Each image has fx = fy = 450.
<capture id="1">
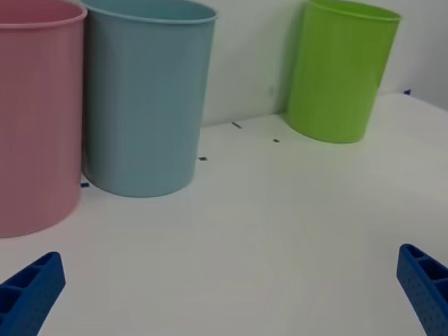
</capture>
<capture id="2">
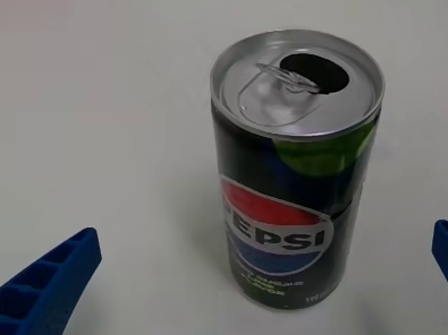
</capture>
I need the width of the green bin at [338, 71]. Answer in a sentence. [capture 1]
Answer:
The green bin at [338, 71] is approximately 0.155 m in width.
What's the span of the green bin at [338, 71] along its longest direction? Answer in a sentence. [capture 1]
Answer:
The maximum extent of the green bin at [338, 71] is roughly 0.259 m.
